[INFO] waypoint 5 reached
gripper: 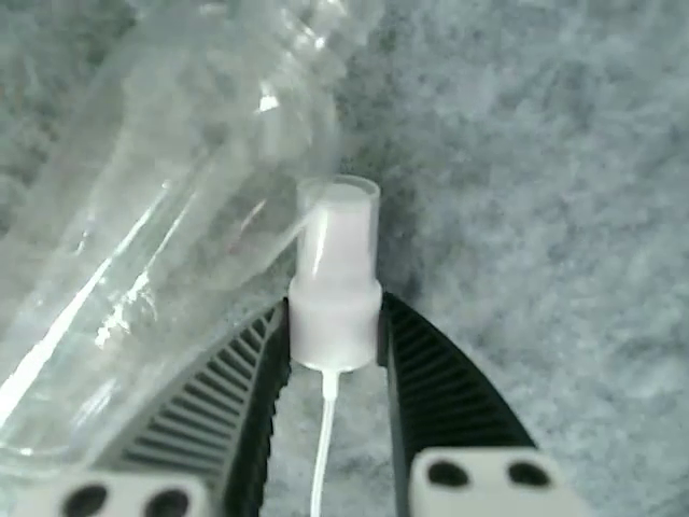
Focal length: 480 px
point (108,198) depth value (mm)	124
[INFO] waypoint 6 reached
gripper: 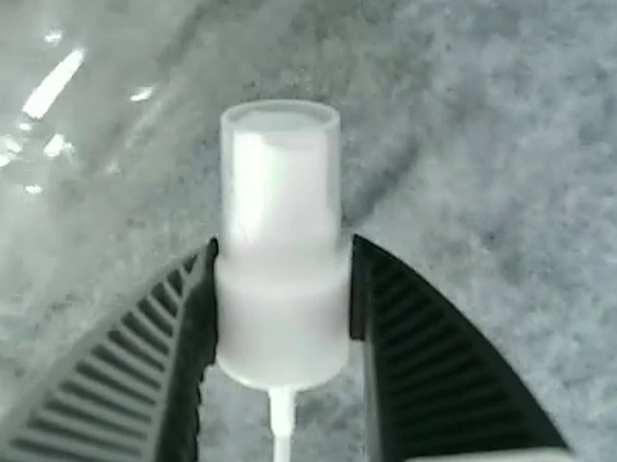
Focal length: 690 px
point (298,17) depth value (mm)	145
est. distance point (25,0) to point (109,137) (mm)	34
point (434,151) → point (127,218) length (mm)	74
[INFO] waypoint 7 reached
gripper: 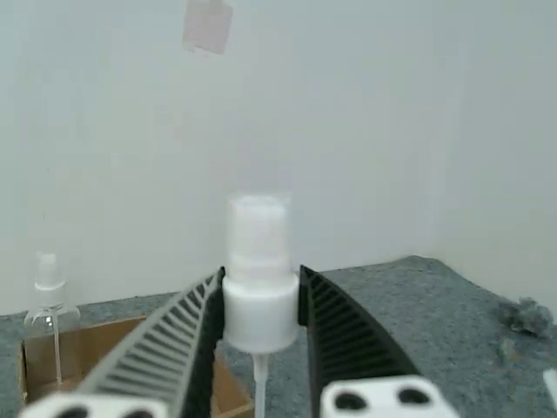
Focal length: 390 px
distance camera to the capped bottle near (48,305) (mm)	312
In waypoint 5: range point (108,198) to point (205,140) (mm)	30
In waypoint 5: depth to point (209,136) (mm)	117
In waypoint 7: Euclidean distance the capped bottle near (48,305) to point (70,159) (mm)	192
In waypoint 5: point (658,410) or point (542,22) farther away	point (658,410)
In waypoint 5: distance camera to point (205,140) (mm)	117
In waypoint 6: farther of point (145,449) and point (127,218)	point (127,218)
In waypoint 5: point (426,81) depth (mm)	113
